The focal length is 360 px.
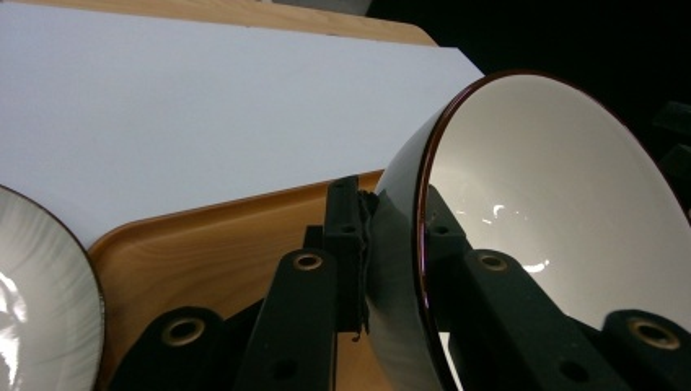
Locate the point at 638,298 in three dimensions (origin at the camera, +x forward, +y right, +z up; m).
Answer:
(0.151, 0.126, -0.044)

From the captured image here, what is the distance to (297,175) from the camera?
288 millimetres

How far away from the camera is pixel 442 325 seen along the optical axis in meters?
0.078

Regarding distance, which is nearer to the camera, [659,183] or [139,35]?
[659,183]

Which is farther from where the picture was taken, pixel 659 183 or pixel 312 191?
pixel 312 191

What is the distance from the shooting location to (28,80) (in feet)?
0.775

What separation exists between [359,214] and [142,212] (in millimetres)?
179

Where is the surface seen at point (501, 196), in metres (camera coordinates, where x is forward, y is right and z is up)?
(0.174, 0.076, 0.000)

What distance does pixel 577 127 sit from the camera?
0.155 metres

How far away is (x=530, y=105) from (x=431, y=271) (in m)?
0.106

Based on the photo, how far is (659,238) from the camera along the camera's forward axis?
0.494ft

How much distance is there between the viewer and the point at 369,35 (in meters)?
0.554

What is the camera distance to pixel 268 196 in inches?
9.74

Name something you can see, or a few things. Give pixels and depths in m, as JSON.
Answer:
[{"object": "bowl", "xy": [563, 202], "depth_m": 0.170}]

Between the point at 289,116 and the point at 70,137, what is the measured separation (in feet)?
0.544

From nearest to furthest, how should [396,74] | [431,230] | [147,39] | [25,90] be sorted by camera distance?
[431,230], [25,90], [147,39], [396,74]

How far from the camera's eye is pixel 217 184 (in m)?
0.250

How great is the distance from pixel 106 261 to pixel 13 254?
36 mm
